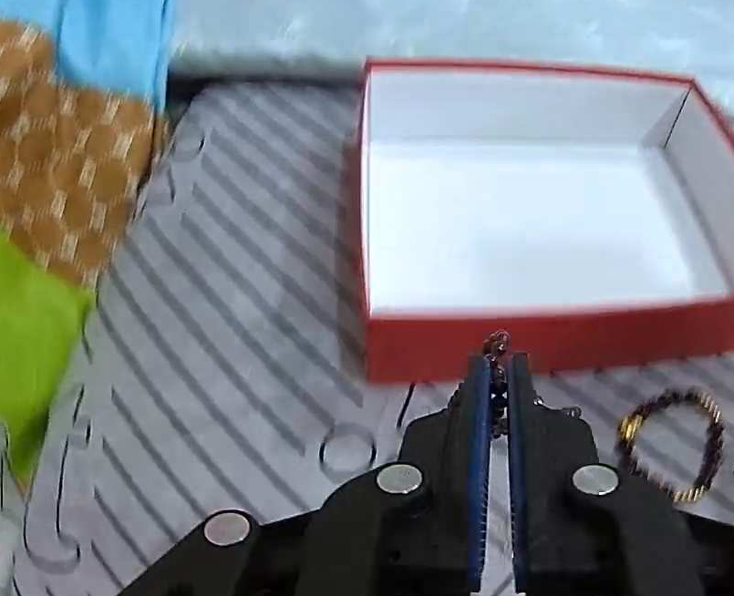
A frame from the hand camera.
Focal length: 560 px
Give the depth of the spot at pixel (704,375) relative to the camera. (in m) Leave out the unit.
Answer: 0.263
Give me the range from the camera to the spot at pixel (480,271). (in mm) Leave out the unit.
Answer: 309
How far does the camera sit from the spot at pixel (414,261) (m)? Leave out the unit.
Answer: 0.314
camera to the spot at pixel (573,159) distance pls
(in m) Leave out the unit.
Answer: 0.359
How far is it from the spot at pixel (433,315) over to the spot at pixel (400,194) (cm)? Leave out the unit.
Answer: 14.3
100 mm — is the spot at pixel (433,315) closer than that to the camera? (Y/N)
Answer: N
